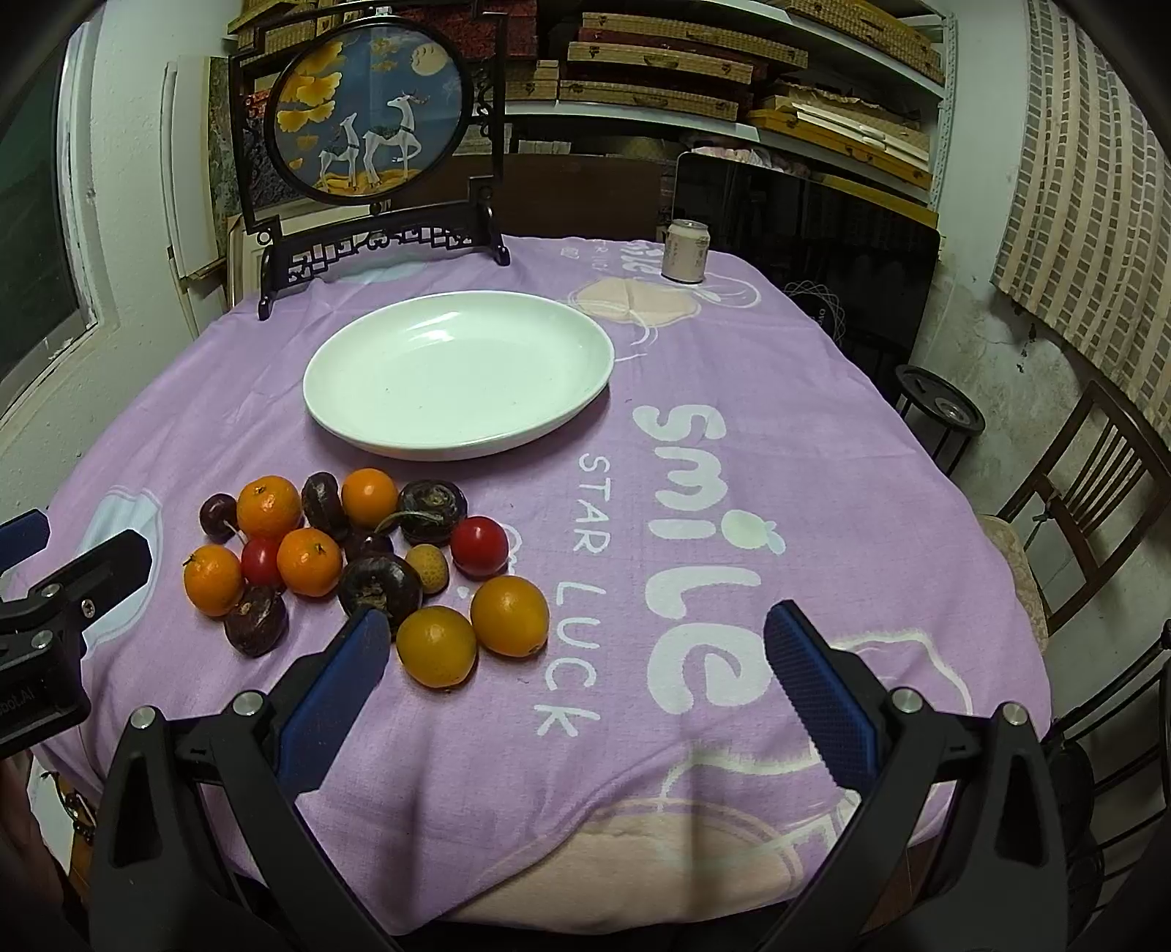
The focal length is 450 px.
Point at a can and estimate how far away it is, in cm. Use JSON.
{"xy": [685, 259], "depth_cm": 58.3}
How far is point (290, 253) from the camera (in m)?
0.510
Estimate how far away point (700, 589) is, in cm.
23.2
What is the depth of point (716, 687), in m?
0.189
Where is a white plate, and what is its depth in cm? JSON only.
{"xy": [461, 375], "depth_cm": 36.4}
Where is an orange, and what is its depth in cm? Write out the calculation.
Location: (510, 609)
Endpoints: (470, 616), (549, 616)
Span in pixels = 549 - 470 = 79 px
Real span ~ 3.5 cm
Depth = focal length * real span / span in pixels = 450 * 3.5 / 79 = 19.9 cm
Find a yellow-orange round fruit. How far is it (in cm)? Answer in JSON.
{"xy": [437, 639], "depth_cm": 17.5}
